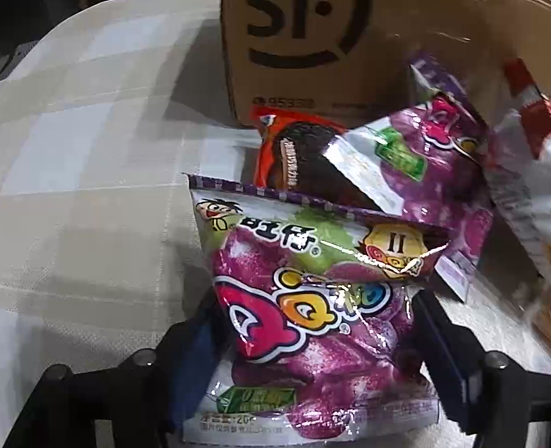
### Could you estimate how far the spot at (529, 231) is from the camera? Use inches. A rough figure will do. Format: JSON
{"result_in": 4}

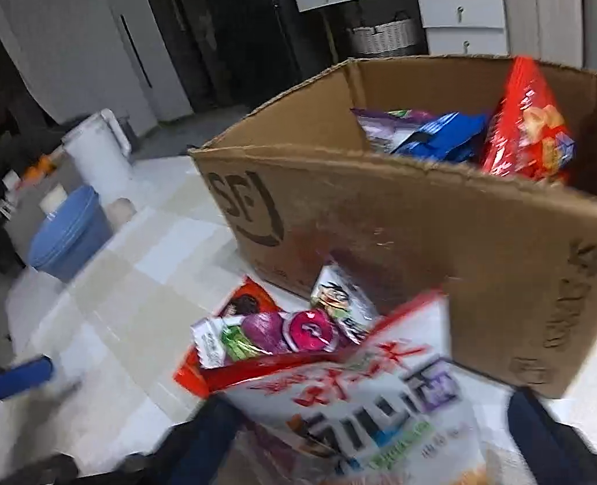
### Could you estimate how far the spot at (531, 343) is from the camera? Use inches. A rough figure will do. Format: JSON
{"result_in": 4}

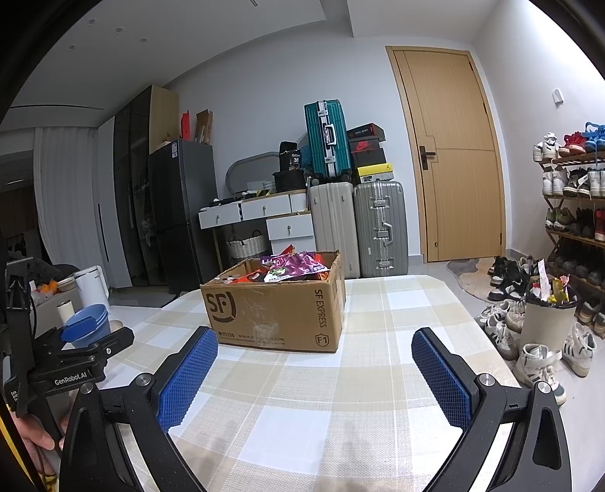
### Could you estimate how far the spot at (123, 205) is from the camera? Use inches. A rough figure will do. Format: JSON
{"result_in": 89}

